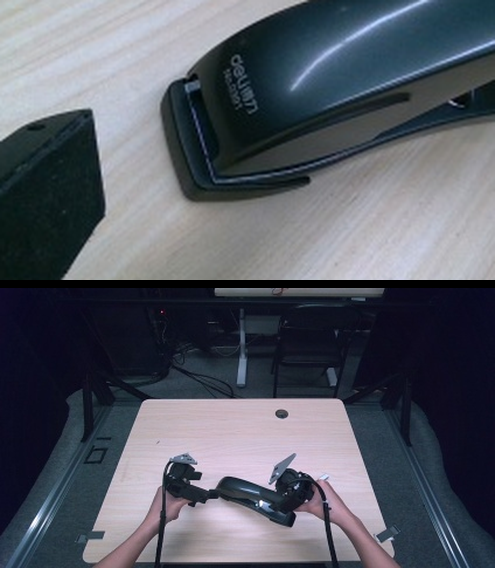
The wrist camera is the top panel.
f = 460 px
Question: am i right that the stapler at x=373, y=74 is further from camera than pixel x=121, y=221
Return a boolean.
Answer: false

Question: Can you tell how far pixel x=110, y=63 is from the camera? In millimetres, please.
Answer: 193

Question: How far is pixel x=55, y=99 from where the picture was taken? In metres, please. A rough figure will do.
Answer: 0.18

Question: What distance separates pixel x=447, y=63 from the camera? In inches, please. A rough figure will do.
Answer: 5

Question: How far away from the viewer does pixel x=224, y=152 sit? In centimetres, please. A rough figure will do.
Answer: 15

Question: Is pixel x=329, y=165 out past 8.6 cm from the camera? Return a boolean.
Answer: true

